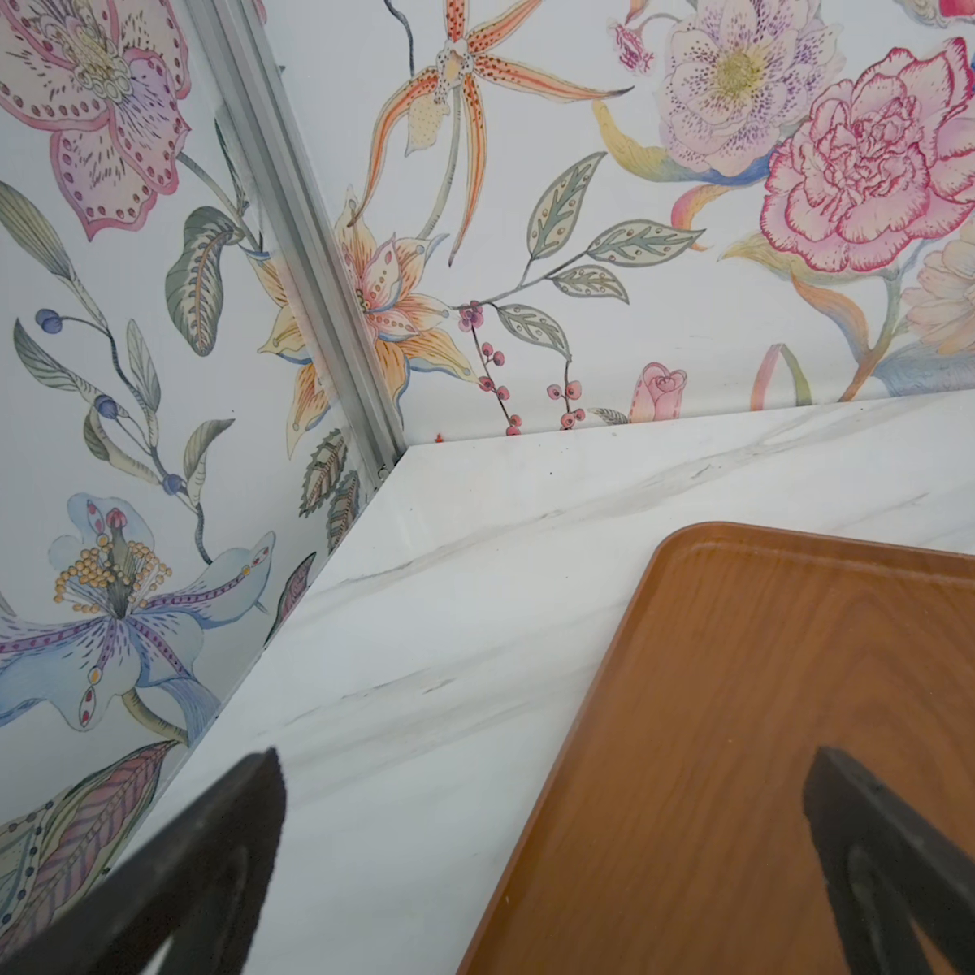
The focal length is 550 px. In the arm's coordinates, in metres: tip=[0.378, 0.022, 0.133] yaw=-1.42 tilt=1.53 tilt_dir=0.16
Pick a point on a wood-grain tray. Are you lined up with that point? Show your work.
Wood-grain tray: at (958, 676)
Spot straight below the gripper: below the picture
Gap right in the picture: about 0.156 m
Gap up in the picture: about 0.105 m
Picture right, in the arm's axes = (cos(yaw), sin(yaw)) = (cos(-1.42), sin(-1.42)) = (0.150, -0.989)
Picture up, in the arm's axes = (-sin(yaw), cos(yaw)) = (0.989, 0.150)
Move = gap right * picture right + gap up * picture up = 0.156 * (0.150, -0.989) + 0.105 * (0.989, 0.150) = (0.127, -0.139) m
Target = tip + move = (0.378, 0.022) + (0.127, -0.139) = (0.505, -0.117) m
Length of the move = sqrt(0.127^2 + (-0.139)^2) = 0.188 m
Lined up (within 0.02 m)? 0.188 >= 0.02, so no
